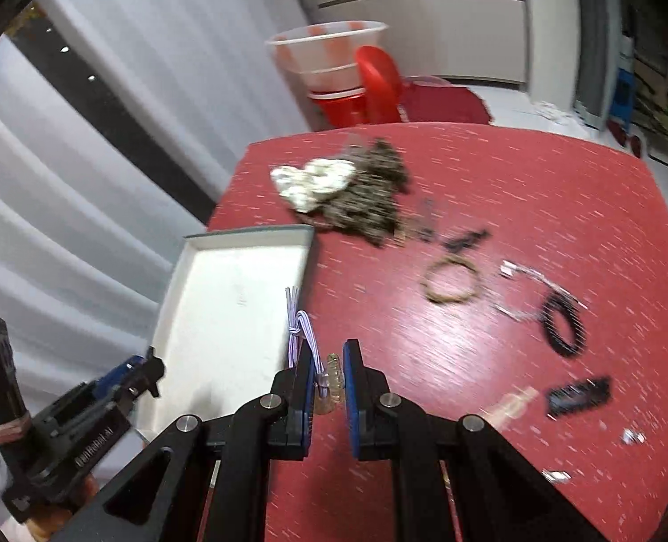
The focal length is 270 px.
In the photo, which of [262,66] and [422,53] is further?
[422,53]

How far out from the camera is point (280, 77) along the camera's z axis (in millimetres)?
800

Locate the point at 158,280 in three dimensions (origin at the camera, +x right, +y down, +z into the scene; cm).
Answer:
(-35.8, 1.7, 47.7)

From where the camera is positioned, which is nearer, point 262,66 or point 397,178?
point 397,178

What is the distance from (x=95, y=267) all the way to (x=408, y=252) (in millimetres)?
498

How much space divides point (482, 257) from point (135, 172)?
1.869 ft

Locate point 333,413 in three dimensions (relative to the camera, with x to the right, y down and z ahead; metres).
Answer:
(0.000, 0.129, 0.225)

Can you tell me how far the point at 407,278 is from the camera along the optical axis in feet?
0.857

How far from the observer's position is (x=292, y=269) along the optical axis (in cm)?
30.6

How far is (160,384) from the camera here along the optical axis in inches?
11.69

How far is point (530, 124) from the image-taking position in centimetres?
98.1

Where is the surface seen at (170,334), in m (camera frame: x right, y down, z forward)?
(-0.230, 0.087, 0.328)

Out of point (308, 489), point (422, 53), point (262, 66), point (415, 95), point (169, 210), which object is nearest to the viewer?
point (308, 489)

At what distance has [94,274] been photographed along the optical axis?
327 millimetres

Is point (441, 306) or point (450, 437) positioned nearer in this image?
point (450, 437)

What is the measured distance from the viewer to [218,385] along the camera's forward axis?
0.883 ft

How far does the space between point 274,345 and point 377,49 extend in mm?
878

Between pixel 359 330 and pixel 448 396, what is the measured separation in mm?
103

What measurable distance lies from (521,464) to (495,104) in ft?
5.469

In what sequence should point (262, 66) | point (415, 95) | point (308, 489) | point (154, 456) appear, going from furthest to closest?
point (415, 95) > point (262, 66) > point (308, 489) > point (154, 456)

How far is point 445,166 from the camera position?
0.308 meters

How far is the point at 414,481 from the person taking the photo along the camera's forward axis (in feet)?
0.142

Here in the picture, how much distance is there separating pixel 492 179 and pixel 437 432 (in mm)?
313
